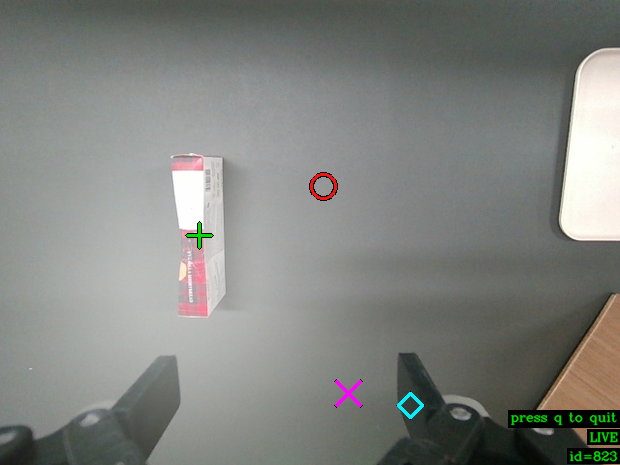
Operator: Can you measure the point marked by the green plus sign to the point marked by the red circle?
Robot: 18.7 cm.
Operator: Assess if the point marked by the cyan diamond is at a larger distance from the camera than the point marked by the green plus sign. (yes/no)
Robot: No.
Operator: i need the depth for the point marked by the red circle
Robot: 53.5 cm.
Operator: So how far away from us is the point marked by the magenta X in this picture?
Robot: 59.6 cm.
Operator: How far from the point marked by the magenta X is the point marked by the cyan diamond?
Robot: 51.6 cm.
